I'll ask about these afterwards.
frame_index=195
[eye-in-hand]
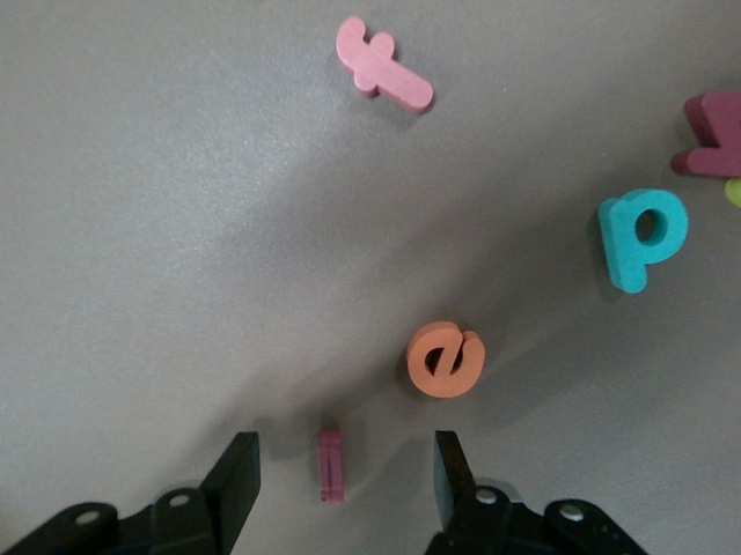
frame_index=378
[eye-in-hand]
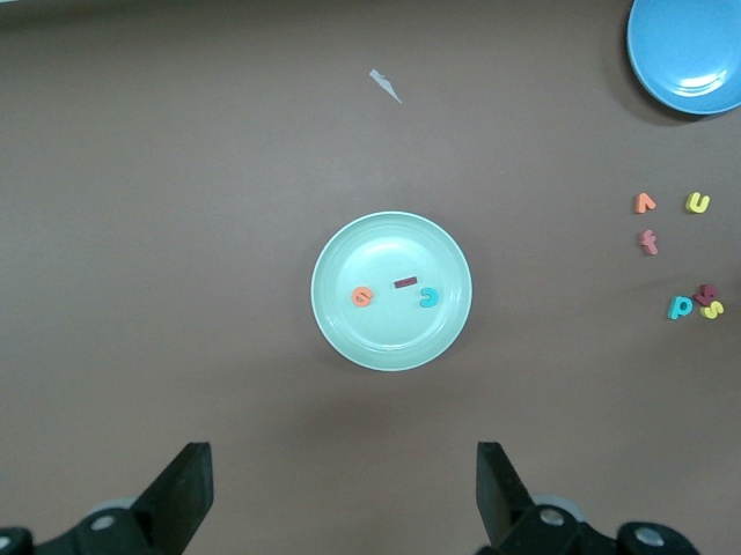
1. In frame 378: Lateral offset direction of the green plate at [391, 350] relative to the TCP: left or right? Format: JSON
{"estimate": "right"}
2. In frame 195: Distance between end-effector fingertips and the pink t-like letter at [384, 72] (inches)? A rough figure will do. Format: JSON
{"estimate_in": 5}
